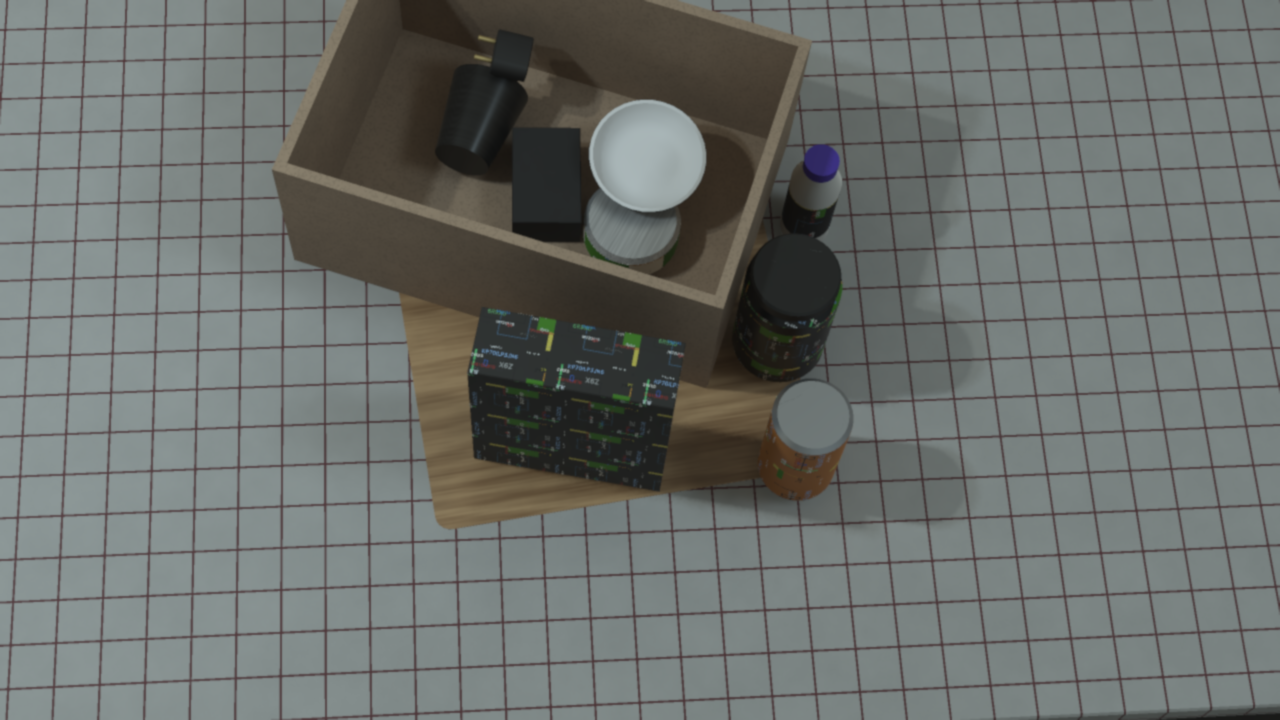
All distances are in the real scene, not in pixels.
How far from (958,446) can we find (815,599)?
0.618 feet

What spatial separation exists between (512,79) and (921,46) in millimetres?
397

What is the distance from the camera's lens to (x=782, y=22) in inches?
76.16

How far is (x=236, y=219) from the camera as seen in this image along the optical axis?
183.0 centimetres

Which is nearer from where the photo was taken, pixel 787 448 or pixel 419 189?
pixel 787 448

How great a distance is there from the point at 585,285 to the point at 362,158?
0.299 m

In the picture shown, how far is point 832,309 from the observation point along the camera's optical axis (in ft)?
5.533

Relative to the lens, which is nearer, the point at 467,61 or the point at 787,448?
the point at 787,448

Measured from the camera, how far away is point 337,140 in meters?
1.799

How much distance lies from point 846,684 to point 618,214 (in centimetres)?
45.0

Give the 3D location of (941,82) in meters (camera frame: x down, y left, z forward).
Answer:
(-0.258, -0.280, 1.918)

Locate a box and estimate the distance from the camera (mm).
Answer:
(546, 183), 1808 mm

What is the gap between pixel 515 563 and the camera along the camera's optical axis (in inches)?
67.75

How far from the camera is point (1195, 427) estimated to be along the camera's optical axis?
5.896 feet

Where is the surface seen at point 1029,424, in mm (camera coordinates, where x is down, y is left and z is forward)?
(56, -338, 1791)

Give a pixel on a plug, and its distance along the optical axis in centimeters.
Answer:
(509,55), 179.8 centimeters

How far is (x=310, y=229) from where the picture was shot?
1.745 meters

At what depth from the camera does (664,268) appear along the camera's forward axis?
1.827 m

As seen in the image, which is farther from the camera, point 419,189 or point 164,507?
point 419,189
